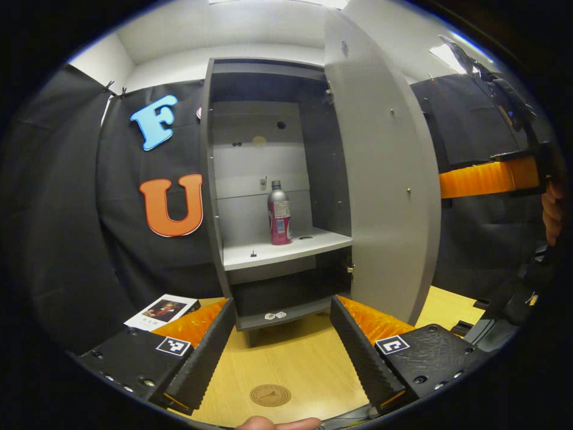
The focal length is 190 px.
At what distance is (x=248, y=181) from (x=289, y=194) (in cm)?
16.2

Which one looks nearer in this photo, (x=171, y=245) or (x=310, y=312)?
(x=310, y=312)

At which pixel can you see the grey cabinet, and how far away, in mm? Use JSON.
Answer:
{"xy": [264, 149], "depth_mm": 661}

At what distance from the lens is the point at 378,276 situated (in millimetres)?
392

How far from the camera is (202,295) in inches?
30.19

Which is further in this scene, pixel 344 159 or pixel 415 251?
pixel 344 159

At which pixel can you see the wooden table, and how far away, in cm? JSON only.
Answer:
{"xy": [294, 359], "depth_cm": 37.8}

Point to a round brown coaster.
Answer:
[270, 395]

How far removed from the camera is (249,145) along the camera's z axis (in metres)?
0.640

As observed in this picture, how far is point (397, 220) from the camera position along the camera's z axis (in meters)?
0.333

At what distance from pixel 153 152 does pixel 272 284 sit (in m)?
0.838

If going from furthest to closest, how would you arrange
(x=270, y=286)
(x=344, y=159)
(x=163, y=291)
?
(x=163, y=291) > (x=270, y=286) > (x=344, y=159)

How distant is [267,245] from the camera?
1.747ft

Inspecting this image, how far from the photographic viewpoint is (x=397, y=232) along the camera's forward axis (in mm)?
335

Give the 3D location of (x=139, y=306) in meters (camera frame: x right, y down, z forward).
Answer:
(-0.750, 0.525, 0.650)

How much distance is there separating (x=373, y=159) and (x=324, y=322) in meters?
0.576

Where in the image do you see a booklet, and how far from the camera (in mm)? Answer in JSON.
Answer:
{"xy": [163, 312], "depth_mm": 447}

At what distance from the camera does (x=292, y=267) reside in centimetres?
71.9

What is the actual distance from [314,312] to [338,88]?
70.7 centimetres

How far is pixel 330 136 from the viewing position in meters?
0.521

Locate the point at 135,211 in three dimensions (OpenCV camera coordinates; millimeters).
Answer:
(-673, -19, 655)
